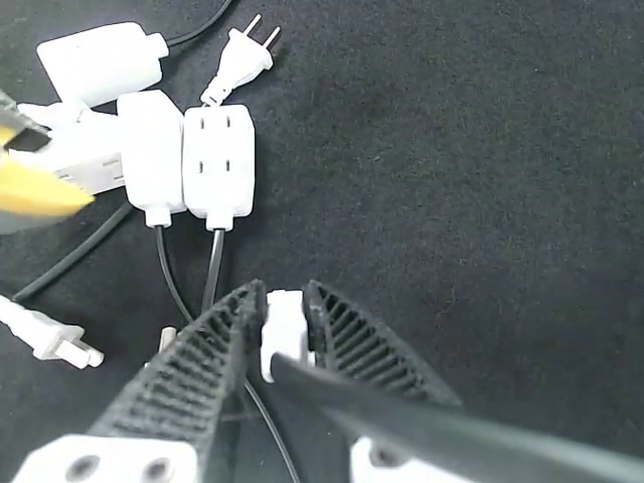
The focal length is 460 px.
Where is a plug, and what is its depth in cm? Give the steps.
Pixel: (284, 333)
Edge pixels: (262, 336), (307, 336)
Size in pixels = 307 - 262 = 45 px
True size ≈ 1.2 cm
Distance = focal length · true size / size in pixels = 460 · 1.2 / 45 = 12.3 cm
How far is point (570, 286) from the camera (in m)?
0.20
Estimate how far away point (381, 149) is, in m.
0.22
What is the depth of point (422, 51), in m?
0.23
